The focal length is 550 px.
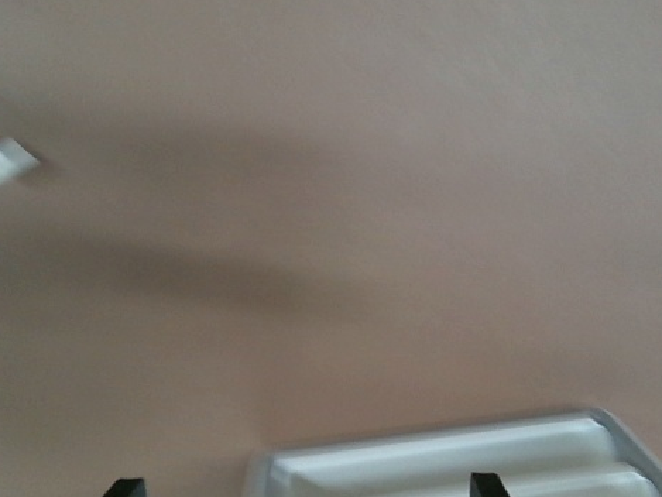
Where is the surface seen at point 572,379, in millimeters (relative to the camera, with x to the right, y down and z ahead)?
(191, 103, 422)

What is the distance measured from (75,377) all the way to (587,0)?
0.439 metres

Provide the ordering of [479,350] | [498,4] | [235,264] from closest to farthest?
[498,4], [235,264], [479,350]

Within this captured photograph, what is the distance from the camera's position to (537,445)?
0.412m

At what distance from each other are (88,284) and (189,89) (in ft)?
0.505

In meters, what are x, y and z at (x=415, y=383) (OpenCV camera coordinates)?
(0.066, 0.105, 0.419)

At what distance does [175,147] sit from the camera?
0.365 m

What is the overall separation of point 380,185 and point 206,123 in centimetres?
12.1

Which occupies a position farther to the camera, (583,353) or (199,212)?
(583,353)

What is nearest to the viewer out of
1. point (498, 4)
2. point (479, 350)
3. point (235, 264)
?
point (498, 4)

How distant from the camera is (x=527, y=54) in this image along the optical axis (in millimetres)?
355

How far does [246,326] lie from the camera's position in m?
0.401

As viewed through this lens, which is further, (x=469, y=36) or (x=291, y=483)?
(x=291, y=483)

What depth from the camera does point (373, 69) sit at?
1.164ft

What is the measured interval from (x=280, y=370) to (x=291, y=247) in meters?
0.097

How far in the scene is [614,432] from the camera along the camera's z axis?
0.396m

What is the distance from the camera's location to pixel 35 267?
384 mm

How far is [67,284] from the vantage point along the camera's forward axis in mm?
388

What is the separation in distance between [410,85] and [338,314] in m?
0.166

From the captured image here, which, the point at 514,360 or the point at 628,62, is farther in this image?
the point at 514,360

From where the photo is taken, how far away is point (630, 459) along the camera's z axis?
36.9 centimetres

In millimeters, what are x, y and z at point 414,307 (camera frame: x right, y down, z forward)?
(62, 43, 401)

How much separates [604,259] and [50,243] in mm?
394
